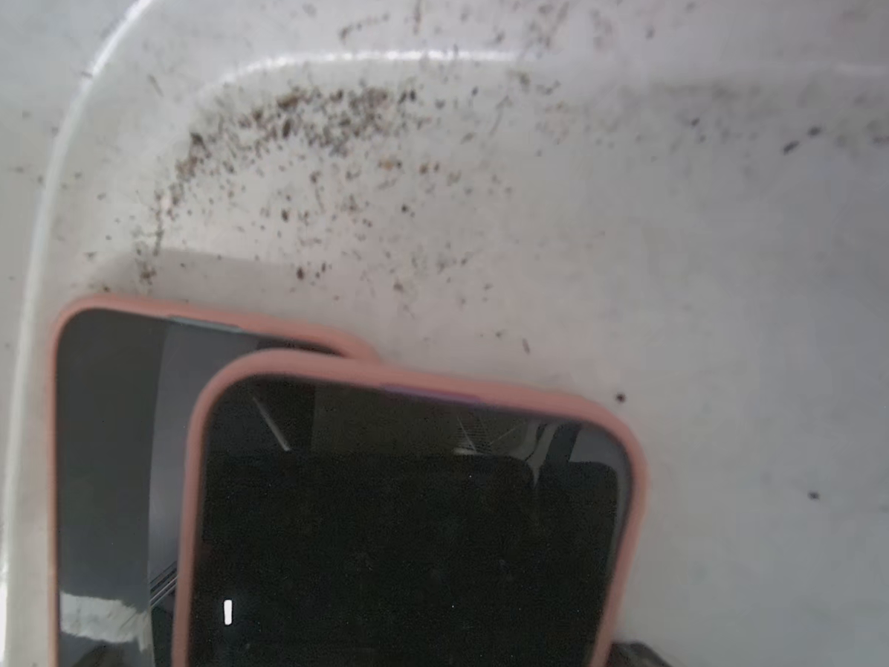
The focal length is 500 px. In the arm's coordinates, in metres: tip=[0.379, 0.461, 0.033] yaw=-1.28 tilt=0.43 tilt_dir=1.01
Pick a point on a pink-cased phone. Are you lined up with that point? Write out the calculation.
Pink-cased phone: at (574, 407)
Going straight down, the gripper lands at: (384, 619)
Gap right in the picture: about 0.034 m
Gap up in the picture: about 0.043 m
Picture right, in the arm's axes = (cos(yaw), sin(yaw)) = (cos(-1.28), sin(-1.28)) = (0.287, -0.958)
Picture up, in the arm's axes = (-sin(yaw), cos(yaw)) = (0.958, 0.287)
Move = gap right * picture right + gap up * picture up = 0.034 * (0.287, -0.958) + 0.043 * (0.958, 0.287) = (0.051, -0.020) m
Goal = tip + move = (0.379, 0.461) + (0.051, -0.020) = (0.430, 0.441) m
Distance to move = sqrt(0.051^2 + (-0.020)^2) = 0.055 m
Lined up (within 0.02 m)? 0.055 >= 0.02, so no
